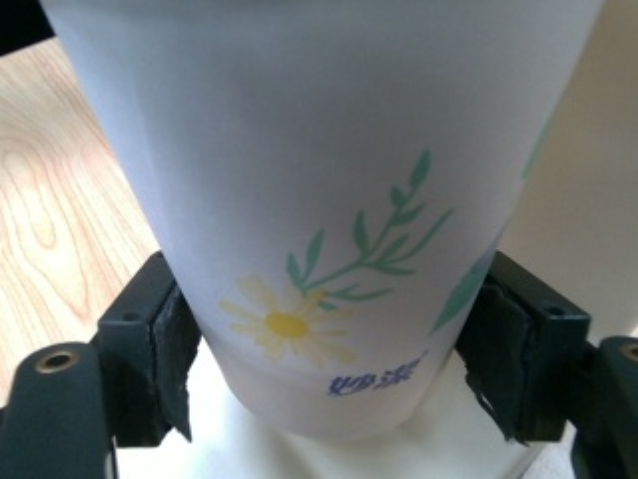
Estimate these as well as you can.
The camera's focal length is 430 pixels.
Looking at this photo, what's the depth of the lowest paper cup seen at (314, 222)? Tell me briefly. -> Estimated at 4.8 centimeters.
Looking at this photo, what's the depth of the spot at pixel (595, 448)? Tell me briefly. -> Estimated at 6.7 centimeters.
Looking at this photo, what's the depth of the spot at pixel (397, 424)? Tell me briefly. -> Estimated at 10.6 centimeters.
